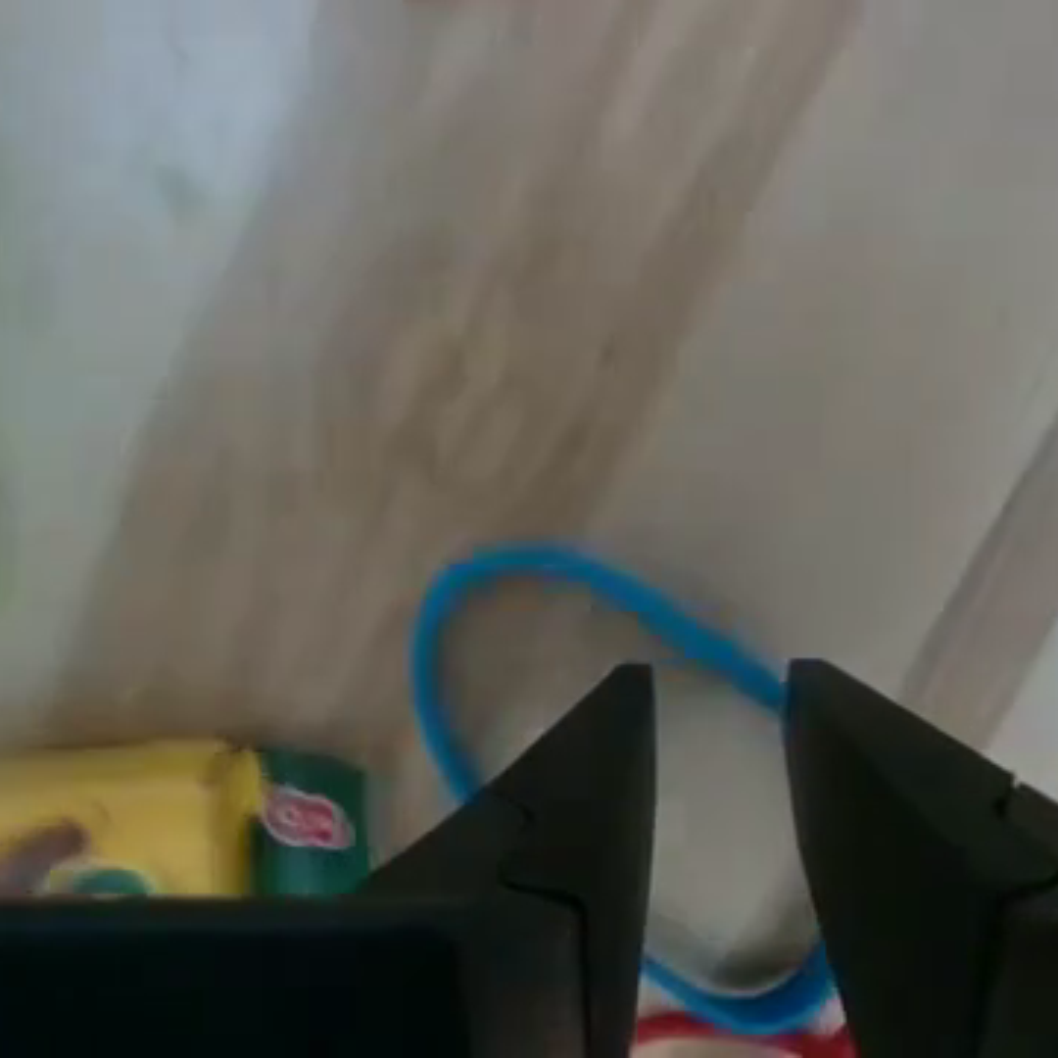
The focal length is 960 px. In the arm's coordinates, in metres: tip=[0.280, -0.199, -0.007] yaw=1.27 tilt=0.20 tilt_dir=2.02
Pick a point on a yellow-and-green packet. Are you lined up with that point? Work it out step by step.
Yellow-and-green packet: pixel (24, 839)
Where the gripper would land: (720, 684)
Error right in the picture ≈ -0.076 m
Error up in the picture ≈ -0.010 m
Picture right, in the arm's axes = (cos(yaw), sin(yaw)) = (cos(1.27), sin(1.27)) = (0.296, 0.955)
Picture up, in the arm's axes = (-sin(yaw), cos(yaw)) = (-0.955, 0.296)
Move = error right × picture right + error up × picture up = -0.076 × (0.296, 0.955) + (-0.010) × (-0.955, 0.296) = (-0.013, -0.076) m
New position = tip + move = (0.280, -0.199) + (-0.013, -0.076) = (0.267, -0.275) m
Distance to move = √((-0.013)² + (-0.076)²) = 0.077 m
Lined up (within 0.02 m)? 0.077 ≥ 0.02, so no
